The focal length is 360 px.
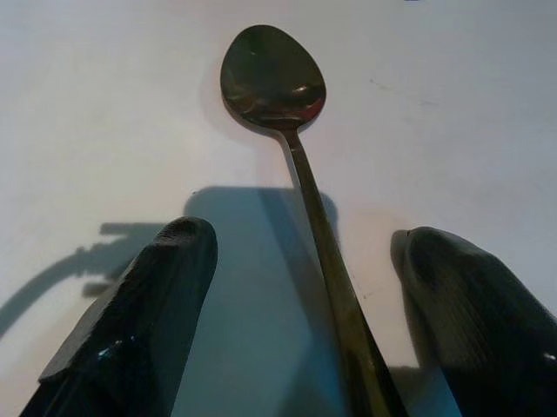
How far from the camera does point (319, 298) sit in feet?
0.334

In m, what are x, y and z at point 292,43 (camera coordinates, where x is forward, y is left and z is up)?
(0.148, -0.004, 0.070)

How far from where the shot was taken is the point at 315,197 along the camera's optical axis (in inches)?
4.48

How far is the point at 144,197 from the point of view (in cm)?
12.1

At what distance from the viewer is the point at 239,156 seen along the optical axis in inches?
5.10

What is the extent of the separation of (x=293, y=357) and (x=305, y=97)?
0.092 metres

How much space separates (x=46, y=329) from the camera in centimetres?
9.7

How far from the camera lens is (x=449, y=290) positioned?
77 millimetres

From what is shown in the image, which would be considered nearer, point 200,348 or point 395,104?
point 200,348

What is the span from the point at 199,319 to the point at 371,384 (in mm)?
49

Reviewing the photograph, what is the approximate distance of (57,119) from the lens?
14.1 cm

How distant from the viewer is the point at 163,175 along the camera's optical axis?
126mm

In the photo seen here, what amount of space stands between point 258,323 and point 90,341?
0.157ft

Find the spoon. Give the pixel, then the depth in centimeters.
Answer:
[272,78], 13.9 centimeters

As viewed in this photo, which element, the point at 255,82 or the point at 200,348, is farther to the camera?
the point at 255,82

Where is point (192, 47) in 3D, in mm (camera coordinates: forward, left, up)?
(164, 42, 76)

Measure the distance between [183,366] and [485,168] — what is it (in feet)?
0.390

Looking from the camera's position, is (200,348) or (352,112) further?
(352,112)
